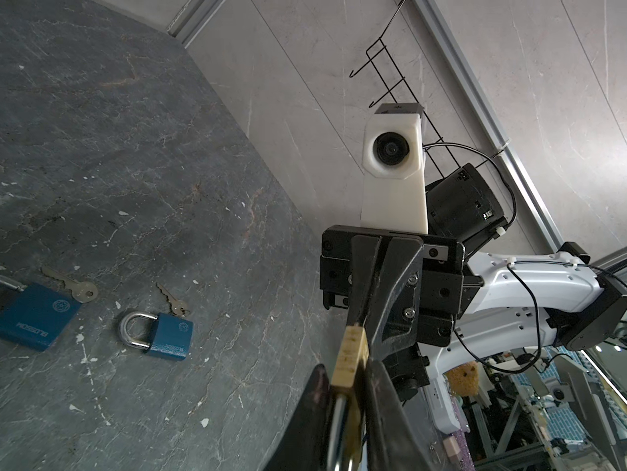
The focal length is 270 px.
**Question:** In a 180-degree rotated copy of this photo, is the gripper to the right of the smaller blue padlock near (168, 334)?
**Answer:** no

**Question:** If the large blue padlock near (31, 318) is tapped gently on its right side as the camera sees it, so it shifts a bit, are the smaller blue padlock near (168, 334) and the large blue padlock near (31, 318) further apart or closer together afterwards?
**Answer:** further apart

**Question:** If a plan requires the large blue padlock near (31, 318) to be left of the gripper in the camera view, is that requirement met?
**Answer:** yes

